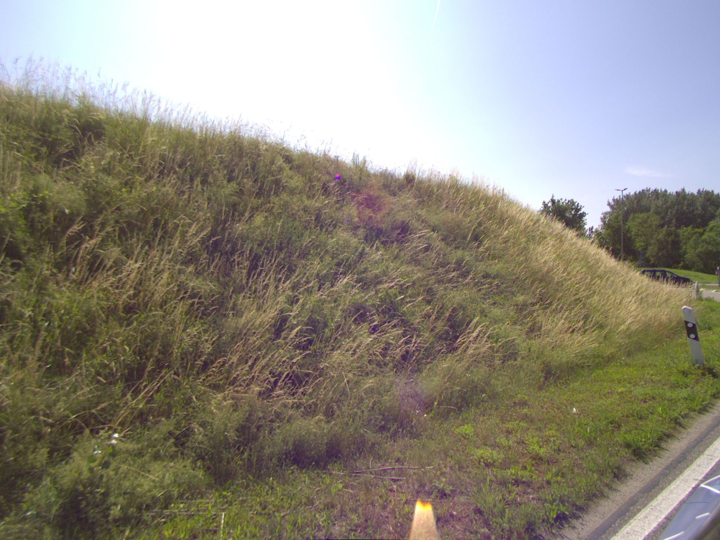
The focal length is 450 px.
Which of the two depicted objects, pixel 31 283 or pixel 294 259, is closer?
pixel 31 283

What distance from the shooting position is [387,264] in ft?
25.6

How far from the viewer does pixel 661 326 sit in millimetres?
10554

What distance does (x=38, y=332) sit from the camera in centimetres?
432

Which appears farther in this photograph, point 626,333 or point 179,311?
point 626,333

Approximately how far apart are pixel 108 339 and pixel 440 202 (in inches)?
397

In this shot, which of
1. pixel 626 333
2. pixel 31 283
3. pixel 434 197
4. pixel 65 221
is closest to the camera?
pixel 31 283

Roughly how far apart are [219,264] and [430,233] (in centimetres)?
564

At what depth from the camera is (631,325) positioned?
1007 centimetres

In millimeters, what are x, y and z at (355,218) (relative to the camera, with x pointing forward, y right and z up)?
(9493, -97, 1044)

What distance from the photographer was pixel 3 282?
4.27 m

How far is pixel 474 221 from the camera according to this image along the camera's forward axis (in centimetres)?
1314

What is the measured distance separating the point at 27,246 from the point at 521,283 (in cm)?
949

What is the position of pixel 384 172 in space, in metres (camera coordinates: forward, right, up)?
(13.12, 0.74, 2.76)

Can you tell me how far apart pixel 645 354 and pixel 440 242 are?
440 cm

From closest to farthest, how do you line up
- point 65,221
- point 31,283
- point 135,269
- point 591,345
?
1. point 31,283
2. point 135,269
3. point 65,221
4. point 591,345

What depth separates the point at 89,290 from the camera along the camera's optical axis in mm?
4438

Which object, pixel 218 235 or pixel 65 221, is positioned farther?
pixel 218 235

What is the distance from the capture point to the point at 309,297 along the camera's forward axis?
20.5 feet

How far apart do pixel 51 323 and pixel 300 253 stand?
4094mm

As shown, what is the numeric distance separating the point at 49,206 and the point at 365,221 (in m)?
6.00

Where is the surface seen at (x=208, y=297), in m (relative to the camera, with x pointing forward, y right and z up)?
(5.82, -1.98, -0.34)

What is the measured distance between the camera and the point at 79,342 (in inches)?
176
